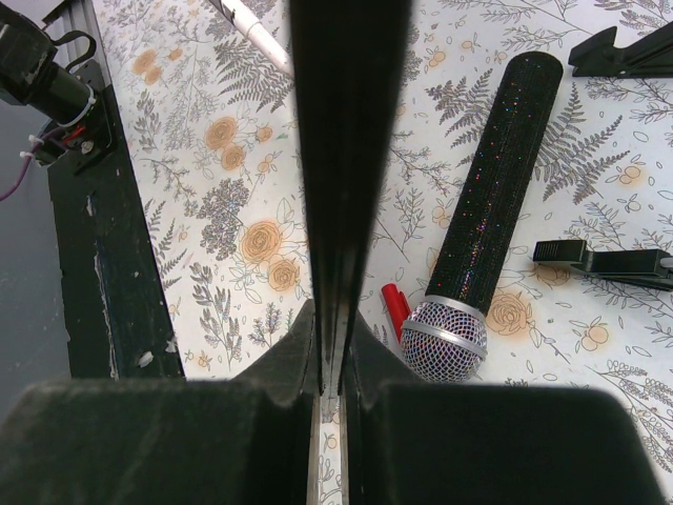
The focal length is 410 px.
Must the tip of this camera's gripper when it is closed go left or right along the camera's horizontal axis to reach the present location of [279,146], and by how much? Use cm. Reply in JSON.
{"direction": "left", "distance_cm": 5.3}

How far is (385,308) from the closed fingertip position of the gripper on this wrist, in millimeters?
152

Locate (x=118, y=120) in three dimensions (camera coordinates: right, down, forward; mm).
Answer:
(-276, -173, 518)

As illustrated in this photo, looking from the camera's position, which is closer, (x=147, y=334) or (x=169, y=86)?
(x=147, y=334)

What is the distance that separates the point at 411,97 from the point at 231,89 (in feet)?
0.684

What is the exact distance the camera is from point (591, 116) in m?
0.285

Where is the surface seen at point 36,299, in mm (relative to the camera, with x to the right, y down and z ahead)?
(-338, 47, 459)

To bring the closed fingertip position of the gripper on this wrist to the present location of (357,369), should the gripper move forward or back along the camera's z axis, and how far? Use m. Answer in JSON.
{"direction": "back", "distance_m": 0.063}

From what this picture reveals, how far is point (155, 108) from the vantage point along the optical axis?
494 mm

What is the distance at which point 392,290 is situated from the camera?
0.951ft

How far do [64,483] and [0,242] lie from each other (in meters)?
0.651

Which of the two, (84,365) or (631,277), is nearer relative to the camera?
(631,277)

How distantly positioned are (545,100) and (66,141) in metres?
0.552

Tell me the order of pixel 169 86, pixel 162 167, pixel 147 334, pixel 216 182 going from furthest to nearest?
pixel 169 86
pixel 162 167
pixel 216 182
pixel 147 334

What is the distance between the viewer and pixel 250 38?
0.179 m

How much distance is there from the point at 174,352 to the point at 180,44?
1.291 feet

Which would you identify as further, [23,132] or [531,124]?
[23,132]

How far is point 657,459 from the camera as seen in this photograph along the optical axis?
210mm

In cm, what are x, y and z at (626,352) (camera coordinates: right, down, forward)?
(16.3, 5.4, 23.1)

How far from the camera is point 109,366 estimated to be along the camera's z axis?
38.0cm

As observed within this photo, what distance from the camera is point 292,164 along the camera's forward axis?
37.7 centimetres

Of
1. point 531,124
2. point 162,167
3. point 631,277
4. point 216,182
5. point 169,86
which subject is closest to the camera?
point 631,277

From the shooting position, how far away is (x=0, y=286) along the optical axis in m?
0.494

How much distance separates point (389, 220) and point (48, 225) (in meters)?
0.432

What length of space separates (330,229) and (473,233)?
8.37 inches

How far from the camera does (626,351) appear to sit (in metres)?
0.231

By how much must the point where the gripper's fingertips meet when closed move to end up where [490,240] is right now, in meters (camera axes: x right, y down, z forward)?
(0.093, -0.029, 0.097)
